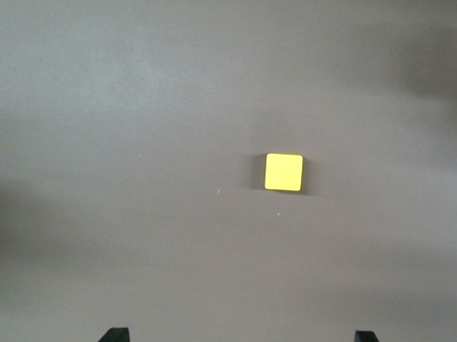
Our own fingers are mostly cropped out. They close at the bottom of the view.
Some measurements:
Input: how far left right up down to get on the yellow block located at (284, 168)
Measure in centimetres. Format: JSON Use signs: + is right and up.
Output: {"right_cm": 3.3, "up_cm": 6.3}
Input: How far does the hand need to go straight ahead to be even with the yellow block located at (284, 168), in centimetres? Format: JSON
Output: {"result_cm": 37.5}
